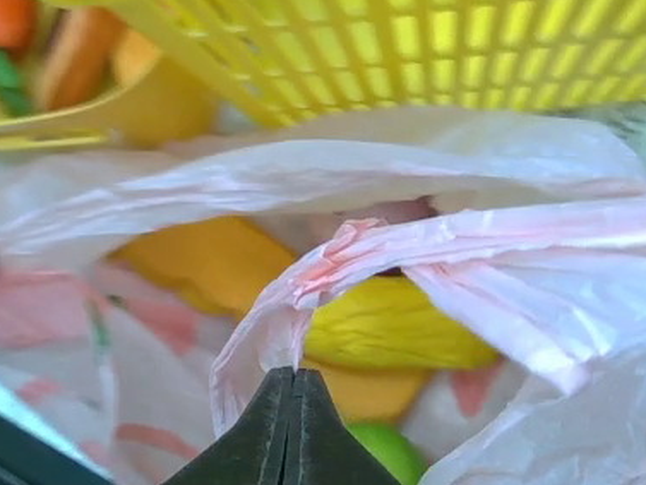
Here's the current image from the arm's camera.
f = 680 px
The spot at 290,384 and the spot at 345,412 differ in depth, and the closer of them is the spot at 290,384.
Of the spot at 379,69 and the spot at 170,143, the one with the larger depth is the spot at 170,143.
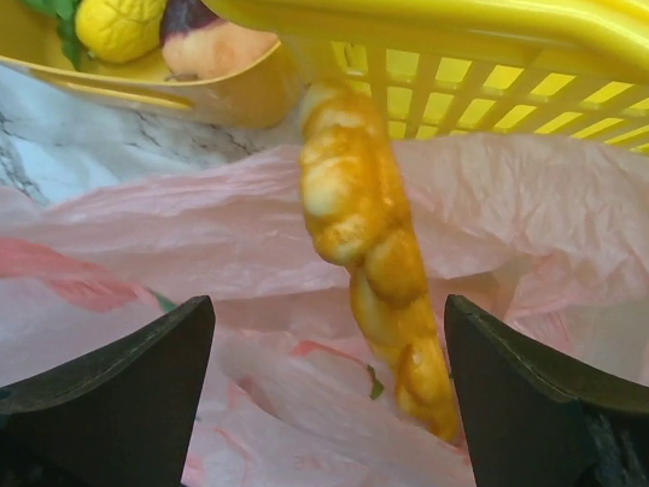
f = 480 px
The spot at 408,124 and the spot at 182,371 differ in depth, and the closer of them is the spot at 182,371.
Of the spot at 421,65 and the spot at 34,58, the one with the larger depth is the spot at 34,58.
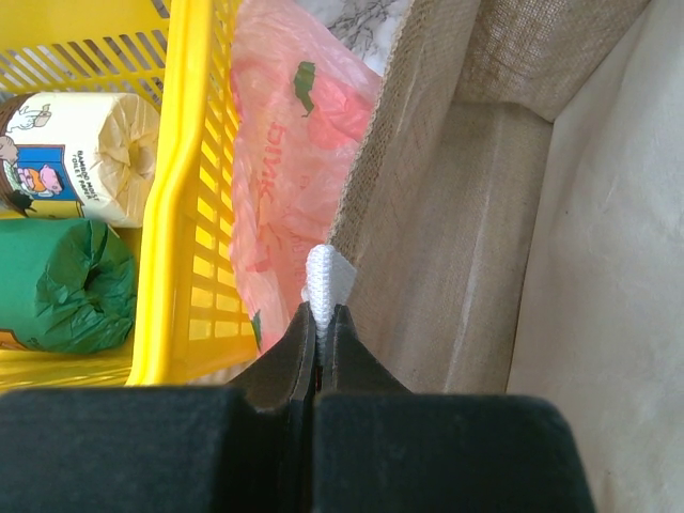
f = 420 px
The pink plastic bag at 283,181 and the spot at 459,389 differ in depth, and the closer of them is the pink plastic bag at 283,181.
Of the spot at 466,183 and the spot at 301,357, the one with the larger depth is the spot at 466,183.
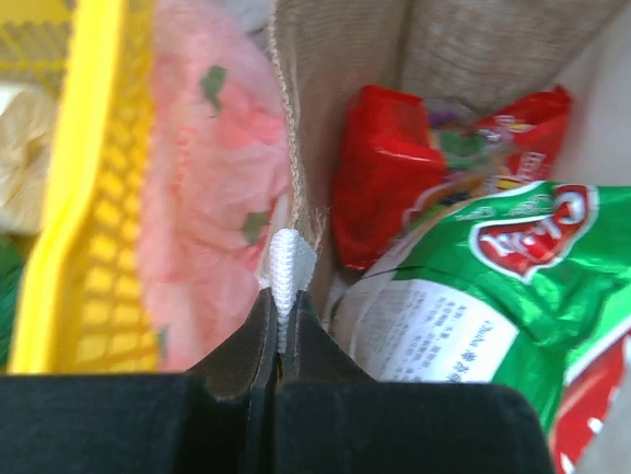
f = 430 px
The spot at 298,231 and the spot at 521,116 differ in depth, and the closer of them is the spot at 298,231.
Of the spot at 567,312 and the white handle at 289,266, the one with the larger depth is the spot at 567,312.
